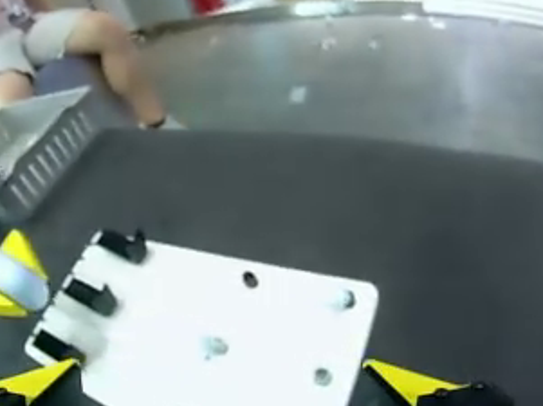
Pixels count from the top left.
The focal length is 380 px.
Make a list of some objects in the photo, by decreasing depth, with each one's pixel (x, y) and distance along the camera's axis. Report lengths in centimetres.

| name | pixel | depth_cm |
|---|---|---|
| black clip | [134, 249] | 34.4 |
| black clip | [101, 302] | 31.7 |
| black clip | [46, 341] | 30.2 |

